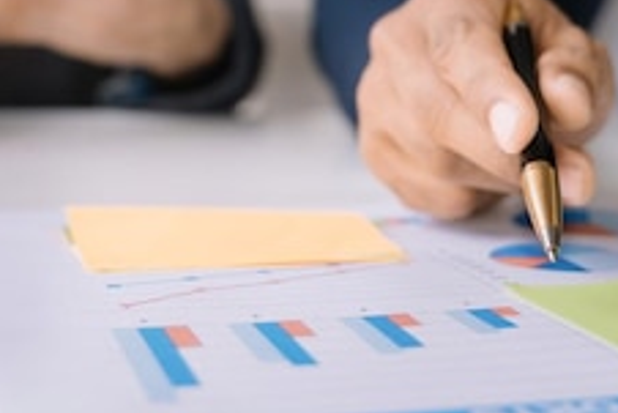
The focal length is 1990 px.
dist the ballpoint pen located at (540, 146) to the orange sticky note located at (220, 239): 0.08 meters
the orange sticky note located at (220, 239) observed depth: 0.50 meters
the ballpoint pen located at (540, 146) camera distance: 0.48 meters
